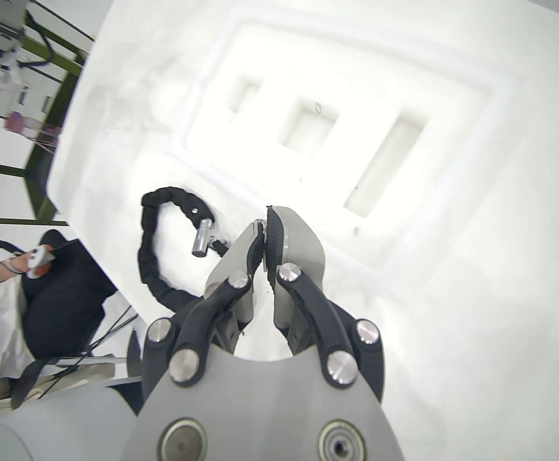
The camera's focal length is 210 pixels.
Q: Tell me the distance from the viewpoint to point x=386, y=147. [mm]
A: 183 millimeters
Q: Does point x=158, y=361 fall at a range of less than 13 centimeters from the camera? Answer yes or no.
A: Yes
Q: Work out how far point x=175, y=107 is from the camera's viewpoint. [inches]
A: 13.0 inches
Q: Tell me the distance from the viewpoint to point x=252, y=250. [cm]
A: 10.3 centimeters
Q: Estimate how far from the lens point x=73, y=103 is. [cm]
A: 46.9 centimeters
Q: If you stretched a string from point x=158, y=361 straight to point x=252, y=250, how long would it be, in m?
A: 0.056 meters
